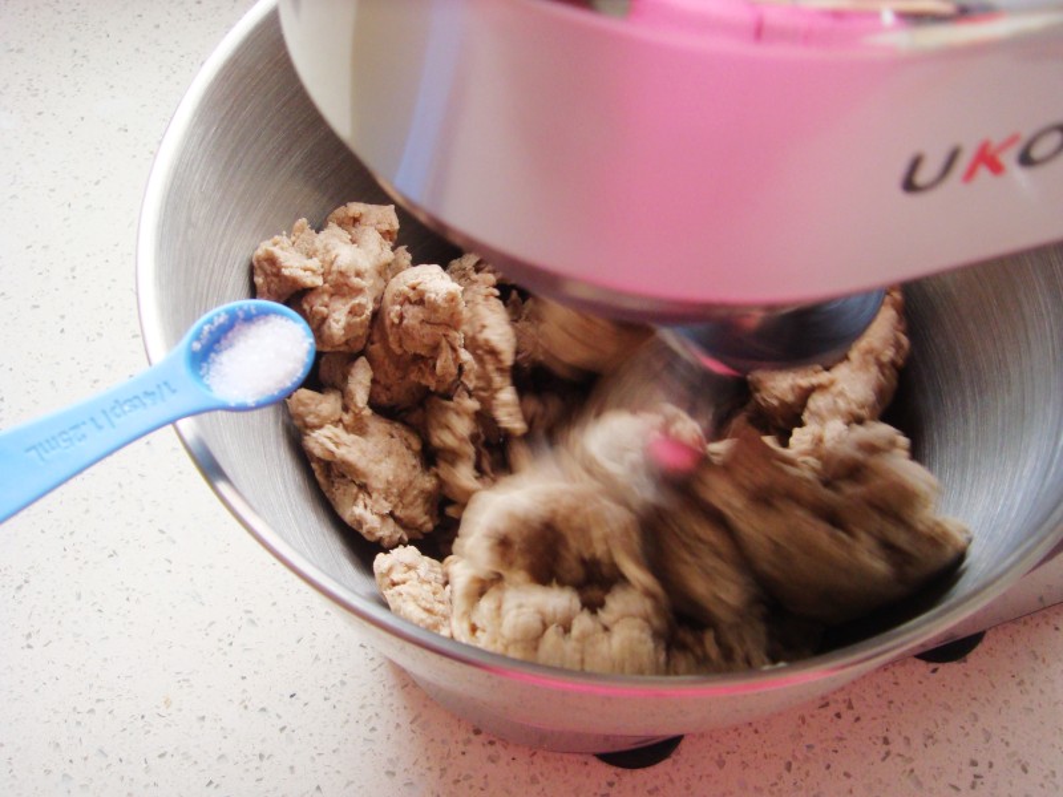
The actual distance between the black rubber foot at (642, 755) and the lump of dough at (832, 520) is close to 12.0 centimeters.
The distance from the camera to pixel (520, 462) is 44.0 centimeters.
The distance from pixel (328, 470) to pixel (675, 648) is 11.1 centimeters.
The z-distance from the camera to the lump of dough at (832, 520) is 38.2 centimeters.
